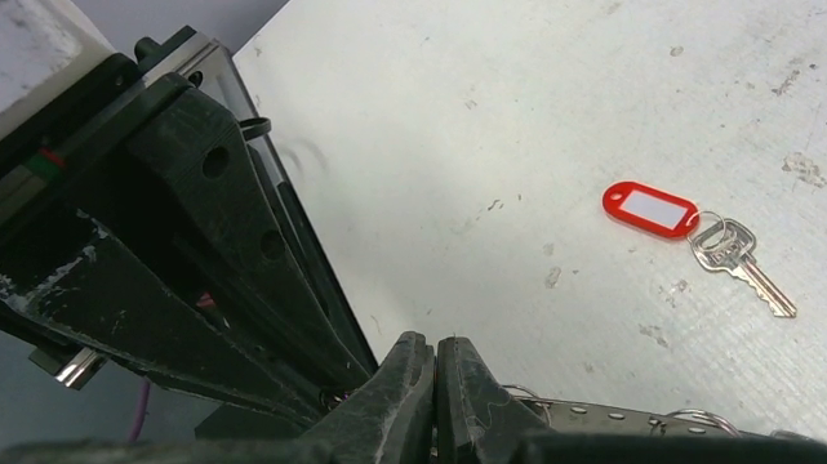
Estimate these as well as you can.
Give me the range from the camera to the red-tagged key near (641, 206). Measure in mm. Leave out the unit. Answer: 279
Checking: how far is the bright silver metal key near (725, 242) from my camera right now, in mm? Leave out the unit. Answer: 254
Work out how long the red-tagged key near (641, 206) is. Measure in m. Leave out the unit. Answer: 0.048
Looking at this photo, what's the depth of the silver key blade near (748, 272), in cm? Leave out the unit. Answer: 24.4
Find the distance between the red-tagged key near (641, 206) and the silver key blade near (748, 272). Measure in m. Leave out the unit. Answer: 0.059
